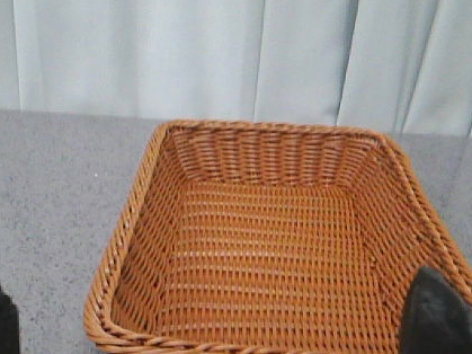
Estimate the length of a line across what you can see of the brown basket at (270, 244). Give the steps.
Actual span ≈ 24.4 cm
Edge pixels: (103, 255), (469, 267)
Apparent span = √((469 − 103)² + (267 − 255)²) = 366 px
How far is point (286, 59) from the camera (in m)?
0.71
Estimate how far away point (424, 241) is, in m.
0.41
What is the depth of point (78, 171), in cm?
60.7
